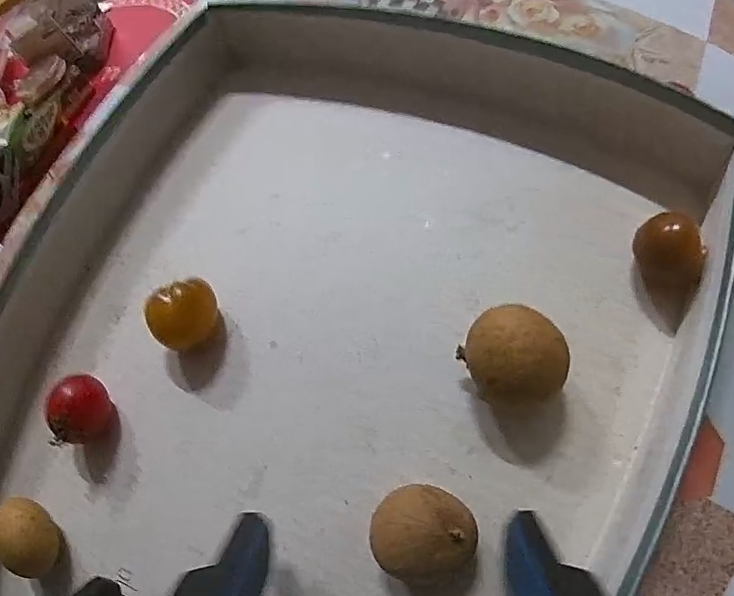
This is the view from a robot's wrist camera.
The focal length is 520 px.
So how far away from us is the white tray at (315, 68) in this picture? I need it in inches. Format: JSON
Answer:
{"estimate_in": 7.8}
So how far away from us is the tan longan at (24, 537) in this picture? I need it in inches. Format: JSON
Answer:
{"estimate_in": 4.8}
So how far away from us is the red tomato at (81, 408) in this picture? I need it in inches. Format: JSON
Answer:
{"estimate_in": 5.4}
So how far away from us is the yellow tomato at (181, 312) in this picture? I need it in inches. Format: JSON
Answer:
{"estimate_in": 5.6}
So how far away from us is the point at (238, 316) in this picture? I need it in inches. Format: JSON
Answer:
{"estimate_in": 6.3}
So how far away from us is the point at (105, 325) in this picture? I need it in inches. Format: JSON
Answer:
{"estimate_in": 6.7}
